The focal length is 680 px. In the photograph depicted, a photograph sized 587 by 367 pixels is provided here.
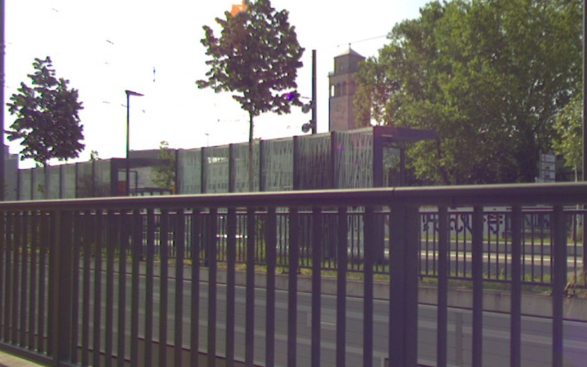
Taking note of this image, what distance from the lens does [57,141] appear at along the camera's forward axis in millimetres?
21843

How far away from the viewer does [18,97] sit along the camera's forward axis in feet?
71.1

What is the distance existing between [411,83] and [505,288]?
4397 centimetres

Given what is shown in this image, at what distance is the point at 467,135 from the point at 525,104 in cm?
437

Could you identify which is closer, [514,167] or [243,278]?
[243,278]

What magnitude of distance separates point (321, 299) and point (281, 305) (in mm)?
1037

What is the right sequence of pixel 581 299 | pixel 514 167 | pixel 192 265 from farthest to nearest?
pixel 514 167 > pixel 192 265 > pixel 581 299

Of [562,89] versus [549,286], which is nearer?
[549,286]

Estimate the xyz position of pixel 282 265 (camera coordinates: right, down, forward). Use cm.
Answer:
(-15, 133, 1145)

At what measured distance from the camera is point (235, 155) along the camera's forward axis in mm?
16769

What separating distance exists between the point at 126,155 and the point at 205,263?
8768mm

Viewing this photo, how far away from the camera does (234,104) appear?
47.2ft

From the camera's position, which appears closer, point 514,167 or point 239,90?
point 239,90

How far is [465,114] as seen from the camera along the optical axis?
1712 inches

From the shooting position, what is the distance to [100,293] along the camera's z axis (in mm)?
15780

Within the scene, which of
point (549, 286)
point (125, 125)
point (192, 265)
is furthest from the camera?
point (125, 125)

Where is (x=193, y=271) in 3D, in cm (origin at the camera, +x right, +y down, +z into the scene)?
(-183, 162, 1317)

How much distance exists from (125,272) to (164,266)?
1.32 metres

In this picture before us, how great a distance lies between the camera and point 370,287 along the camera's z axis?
9727mm

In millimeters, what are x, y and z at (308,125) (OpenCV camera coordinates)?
(879, -2989, 36122)

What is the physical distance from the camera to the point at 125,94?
21108 millimetres

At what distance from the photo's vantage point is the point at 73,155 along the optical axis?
22410mm

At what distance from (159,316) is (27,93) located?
10.9 meters
